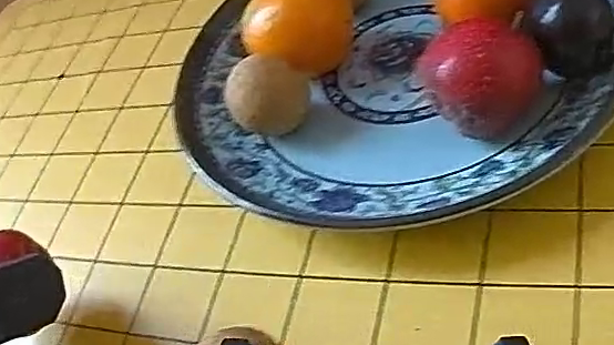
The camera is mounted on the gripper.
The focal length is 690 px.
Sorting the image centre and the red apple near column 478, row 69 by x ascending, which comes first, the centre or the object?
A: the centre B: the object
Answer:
A: the centre
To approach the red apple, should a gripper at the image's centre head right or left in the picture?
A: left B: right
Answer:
B: right
